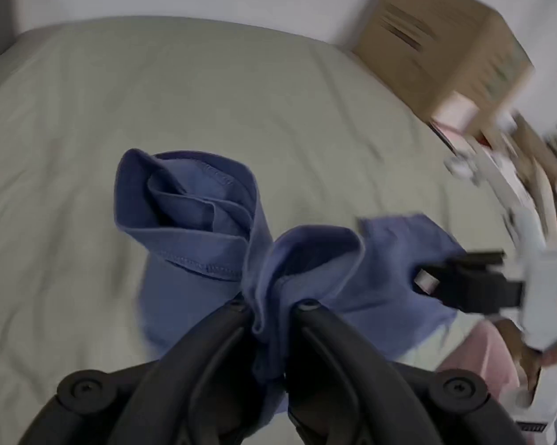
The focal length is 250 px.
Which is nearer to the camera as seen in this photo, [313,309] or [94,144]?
[313,309]

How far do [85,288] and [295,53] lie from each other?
875 mm

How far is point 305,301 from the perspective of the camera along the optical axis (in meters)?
0.091

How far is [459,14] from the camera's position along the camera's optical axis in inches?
18.80

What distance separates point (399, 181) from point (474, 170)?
17.42 inches

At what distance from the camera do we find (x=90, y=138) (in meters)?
0.311

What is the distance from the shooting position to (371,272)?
325mm

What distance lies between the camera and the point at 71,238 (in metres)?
0.234

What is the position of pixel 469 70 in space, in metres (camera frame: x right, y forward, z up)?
(0.651, 0.572, 0.477)

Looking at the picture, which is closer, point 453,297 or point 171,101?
point 453,297

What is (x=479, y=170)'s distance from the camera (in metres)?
0.671

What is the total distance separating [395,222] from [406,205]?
68mm

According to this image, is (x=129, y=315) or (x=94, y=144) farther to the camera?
(x=94, y=144)

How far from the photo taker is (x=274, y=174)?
0.382 metres

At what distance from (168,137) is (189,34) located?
543 millimetres

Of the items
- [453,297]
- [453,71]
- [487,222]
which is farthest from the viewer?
[453,71]

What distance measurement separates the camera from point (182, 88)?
440mm

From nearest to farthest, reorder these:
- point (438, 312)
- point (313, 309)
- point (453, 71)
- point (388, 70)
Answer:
point (313, 309)
point (438, 312)
point (453, 71)
point (388, 70)

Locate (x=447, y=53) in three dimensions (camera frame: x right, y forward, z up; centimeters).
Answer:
(57.1, 57.7, 53.5)

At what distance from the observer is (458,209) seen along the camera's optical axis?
494mm

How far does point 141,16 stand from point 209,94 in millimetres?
655

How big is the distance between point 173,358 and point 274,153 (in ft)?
1.244

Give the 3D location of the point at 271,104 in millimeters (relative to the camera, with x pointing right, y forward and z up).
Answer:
(-14, 490, 247)
